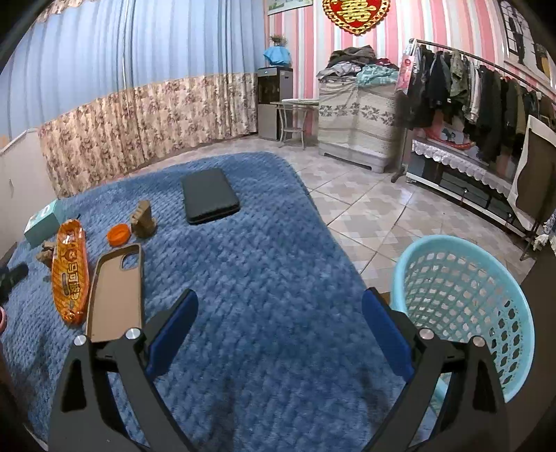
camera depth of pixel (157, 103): 1.81 m
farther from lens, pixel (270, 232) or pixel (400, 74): pixel (400, 74)
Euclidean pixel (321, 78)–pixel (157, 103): 1.77 m
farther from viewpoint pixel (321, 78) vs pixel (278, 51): pixel (278, 51)
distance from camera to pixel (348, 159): 1.92 m
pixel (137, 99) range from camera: 1.60 m
